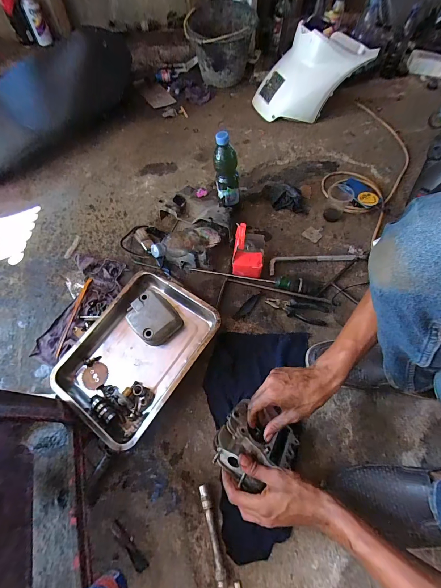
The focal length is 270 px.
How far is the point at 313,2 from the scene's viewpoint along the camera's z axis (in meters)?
1.204

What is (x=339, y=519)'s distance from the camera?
373 millimetres

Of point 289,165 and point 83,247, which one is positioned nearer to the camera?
point 83,247

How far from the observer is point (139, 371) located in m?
0.641

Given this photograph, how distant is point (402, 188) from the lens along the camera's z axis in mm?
861

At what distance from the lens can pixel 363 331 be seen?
1.454 feet

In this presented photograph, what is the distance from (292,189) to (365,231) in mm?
257

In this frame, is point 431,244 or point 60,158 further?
point 60,158

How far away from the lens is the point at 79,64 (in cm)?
116.1

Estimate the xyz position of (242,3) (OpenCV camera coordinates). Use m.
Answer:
(0.090, -1.174, 1.101)

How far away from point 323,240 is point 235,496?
2.188 ft

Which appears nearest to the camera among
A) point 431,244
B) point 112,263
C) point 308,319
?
point 431,244

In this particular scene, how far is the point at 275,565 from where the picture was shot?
47.6 centimetres

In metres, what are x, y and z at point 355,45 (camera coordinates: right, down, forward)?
(0.438, -0.809, 0.886)

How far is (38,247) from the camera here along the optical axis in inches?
34.13

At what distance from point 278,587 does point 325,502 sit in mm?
220

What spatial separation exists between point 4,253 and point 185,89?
98.0cm

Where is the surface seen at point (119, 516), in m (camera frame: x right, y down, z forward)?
(-0.194, 0.427, 0.523)

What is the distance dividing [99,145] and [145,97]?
1.131 feet

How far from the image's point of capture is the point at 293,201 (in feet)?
2.743

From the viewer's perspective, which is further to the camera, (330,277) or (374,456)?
(330,277)

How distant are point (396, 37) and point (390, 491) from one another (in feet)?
5.415

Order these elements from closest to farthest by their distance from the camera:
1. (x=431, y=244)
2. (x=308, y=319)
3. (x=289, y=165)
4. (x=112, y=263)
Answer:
(x=431, y=244), (x=308, y=319), (x=112, y=263), (x=289, y=165)
